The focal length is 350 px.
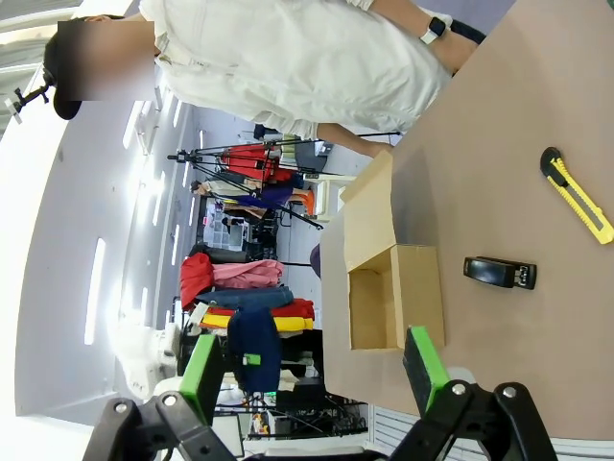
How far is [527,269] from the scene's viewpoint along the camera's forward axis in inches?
15.10

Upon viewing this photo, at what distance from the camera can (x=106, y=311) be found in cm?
342.4

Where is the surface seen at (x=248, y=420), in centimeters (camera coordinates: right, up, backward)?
(-60.4, -187.7, -322.9)

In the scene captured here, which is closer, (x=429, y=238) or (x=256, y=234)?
(x=429, y=238)

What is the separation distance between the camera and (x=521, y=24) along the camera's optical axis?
1.226 ft

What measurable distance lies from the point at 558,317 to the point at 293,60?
0.630 meters

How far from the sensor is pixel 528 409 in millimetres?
80

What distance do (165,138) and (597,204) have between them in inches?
216.79

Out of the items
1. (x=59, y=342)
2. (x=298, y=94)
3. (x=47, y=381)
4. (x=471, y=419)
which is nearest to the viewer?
(x=471, y=419)

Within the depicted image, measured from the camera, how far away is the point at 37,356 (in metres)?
1.873

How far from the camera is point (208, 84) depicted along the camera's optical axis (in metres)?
0.703

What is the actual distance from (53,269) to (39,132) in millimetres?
1060

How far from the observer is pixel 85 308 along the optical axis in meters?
2.870

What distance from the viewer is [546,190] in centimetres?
36.6

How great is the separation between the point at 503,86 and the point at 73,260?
10.580 feet

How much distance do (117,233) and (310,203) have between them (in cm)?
246.9

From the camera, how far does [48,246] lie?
6.915 ft

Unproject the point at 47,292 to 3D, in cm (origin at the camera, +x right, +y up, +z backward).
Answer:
(-197.0, -41.0, -209.4)

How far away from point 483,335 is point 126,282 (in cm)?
462.8

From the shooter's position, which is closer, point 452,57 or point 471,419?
point 471,419

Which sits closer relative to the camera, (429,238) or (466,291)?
(466,291)

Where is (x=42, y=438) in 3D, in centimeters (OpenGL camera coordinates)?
(-154.2, -116.4, -134.1)

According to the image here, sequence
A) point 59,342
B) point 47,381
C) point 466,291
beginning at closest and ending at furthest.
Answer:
point 466,291 → point 47,381 → point 59,342
